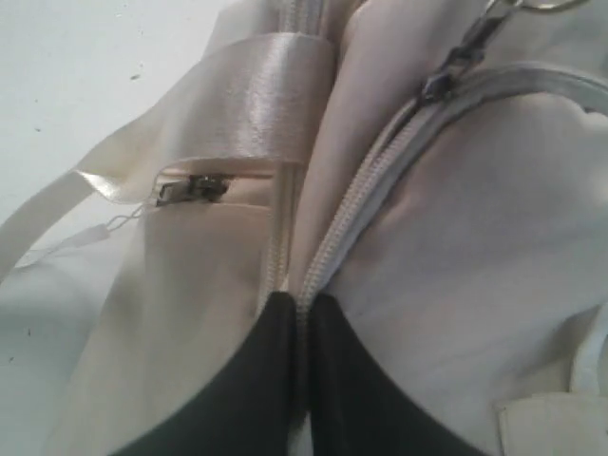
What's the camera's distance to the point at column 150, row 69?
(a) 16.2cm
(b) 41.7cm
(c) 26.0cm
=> c
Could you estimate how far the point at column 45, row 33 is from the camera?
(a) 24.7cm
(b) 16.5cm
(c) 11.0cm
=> a
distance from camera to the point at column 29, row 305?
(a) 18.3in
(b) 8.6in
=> b
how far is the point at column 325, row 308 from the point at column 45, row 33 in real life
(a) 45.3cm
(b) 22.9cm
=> b
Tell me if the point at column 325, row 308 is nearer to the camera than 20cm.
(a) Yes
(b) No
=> a
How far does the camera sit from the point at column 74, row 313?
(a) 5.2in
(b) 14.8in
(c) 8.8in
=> c
